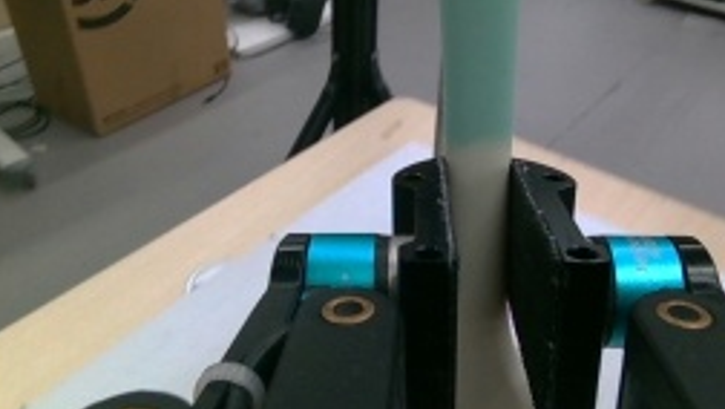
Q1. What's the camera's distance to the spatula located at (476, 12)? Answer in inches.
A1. 3.3 inches.

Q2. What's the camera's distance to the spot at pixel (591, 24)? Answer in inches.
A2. 105.4 inches.

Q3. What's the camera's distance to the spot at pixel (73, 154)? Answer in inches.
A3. 69.0 inches.

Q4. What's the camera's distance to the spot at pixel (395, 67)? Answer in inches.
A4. 91.2 inches.

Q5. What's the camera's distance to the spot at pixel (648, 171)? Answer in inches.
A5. 68.5 inches.

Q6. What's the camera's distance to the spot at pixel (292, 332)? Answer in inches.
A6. 2.6 inches.

